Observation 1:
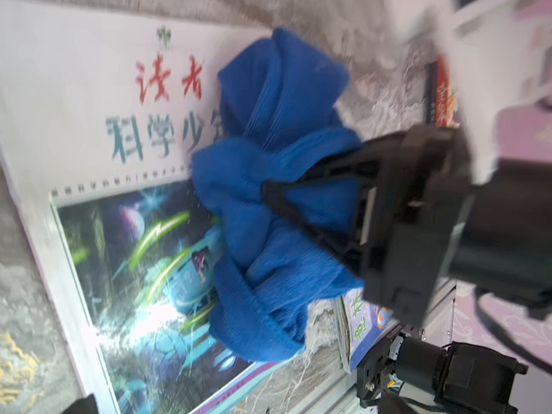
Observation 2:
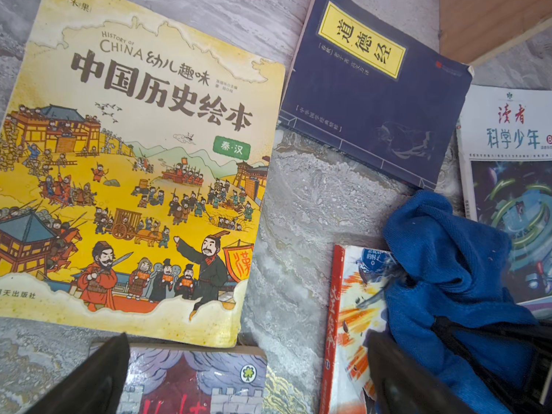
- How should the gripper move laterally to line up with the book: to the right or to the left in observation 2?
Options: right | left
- left
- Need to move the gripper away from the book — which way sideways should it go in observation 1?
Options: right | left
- right
